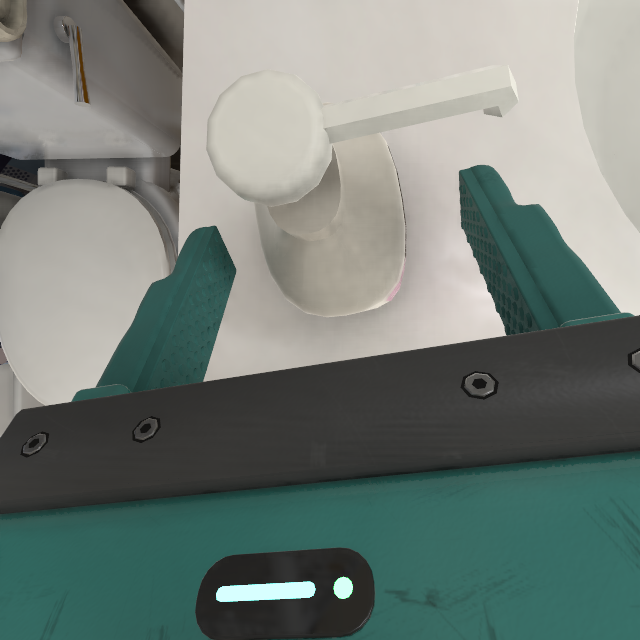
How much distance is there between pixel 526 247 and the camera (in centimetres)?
9.7

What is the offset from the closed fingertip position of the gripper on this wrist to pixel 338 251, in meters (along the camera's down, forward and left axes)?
(0.013, -0.025, 0.001)

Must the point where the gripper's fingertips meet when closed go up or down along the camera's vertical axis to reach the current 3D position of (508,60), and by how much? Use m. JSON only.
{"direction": "up", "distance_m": 0.101}

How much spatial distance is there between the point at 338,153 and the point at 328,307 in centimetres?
4.7

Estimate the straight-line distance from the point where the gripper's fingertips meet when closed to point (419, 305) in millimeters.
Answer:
104

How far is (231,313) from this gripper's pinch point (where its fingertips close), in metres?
0.126

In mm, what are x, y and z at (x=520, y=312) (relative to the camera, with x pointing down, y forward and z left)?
(-2, 89, -41)

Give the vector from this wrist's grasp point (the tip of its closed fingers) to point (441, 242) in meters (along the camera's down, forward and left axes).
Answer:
(-0.009, 0.085, -0.059)

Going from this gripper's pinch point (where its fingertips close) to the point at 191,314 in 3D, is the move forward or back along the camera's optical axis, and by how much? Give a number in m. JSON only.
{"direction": "back", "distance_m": 0.029}

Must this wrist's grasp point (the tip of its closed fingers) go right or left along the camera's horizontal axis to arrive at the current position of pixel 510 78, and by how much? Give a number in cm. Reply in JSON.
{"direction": "right", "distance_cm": 2.6}

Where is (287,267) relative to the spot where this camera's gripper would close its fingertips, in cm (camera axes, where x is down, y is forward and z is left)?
(1.7, -1.6, 1.6)

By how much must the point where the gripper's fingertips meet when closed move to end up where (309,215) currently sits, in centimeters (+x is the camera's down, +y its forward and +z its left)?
(0.7, -4.1, 0.9)

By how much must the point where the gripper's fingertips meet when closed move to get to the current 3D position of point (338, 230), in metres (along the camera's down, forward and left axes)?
(0.008, -0.030, 0.001)

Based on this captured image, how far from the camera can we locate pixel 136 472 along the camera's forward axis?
2.46 inches

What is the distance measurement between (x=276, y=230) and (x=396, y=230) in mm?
38

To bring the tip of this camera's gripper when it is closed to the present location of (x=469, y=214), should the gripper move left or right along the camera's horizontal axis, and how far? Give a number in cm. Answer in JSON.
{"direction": "right", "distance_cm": 3.7}

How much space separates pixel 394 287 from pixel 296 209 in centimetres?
6.4

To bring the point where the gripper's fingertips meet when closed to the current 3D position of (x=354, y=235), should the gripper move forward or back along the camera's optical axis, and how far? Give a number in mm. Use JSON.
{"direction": "back", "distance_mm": 26}

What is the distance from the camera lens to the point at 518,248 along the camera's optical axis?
0.322 ft

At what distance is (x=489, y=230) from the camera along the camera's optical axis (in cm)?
10.8
